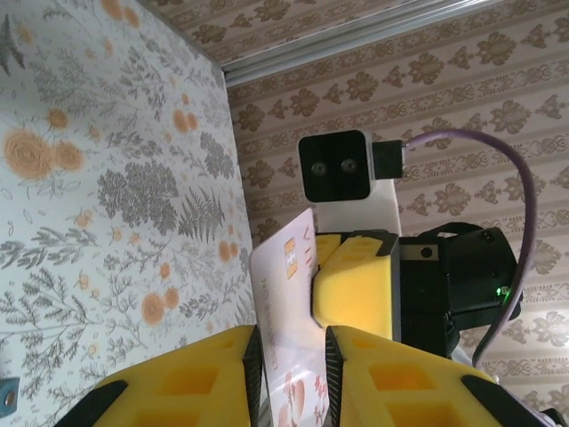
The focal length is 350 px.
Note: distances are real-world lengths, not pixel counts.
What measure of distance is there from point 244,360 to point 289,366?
4.0 centimetres

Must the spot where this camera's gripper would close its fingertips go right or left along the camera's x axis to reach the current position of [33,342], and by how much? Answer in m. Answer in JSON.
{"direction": "left", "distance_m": 0.216}

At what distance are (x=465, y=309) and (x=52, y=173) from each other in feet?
1.26

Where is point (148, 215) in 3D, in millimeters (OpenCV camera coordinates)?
(-184, 2, 456)

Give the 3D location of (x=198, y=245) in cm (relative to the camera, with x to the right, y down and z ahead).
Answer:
(-14.4, 5.0, 56.0)

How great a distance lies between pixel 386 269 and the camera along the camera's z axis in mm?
135

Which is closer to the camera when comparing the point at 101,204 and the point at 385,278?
the point at 385,278

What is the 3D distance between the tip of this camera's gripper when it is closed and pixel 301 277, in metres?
0.03

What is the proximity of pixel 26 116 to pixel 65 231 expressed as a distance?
0.367 ft

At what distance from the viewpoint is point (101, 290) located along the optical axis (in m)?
0.36

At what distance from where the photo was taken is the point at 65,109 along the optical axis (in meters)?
0.36

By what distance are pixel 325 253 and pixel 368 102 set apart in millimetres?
679

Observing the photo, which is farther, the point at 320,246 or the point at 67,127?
the point at 67,127

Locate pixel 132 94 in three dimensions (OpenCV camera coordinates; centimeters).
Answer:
(-21.1, -16.3, 46.9)

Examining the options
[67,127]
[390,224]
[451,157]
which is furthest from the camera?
[451,157]

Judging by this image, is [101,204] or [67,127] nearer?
[67,127]

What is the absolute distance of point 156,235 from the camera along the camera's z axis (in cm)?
46.3

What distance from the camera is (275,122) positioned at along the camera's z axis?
2.715 ft

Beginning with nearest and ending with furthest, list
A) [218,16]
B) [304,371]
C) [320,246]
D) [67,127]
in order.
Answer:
[304,371], [320,246], [67,127], [218,16]

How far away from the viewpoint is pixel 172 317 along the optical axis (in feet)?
1.53

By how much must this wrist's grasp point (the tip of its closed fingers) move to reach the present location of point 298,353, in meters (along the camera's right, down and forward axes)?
(0.002, 0.012, 0.020)

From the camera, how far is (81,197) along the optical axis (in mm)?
361

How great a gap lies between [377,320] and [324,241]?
0.05 m

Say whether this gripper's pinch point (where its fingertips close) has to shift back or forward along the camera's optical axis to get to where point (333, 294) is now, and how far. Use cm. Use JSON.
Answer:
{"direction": "forward", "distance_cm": 3.2}

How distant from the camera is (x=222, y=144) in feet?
2.34

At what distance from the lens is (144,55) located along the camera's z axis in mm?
510

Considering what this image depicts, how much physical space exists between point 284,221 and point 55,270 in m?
0.54
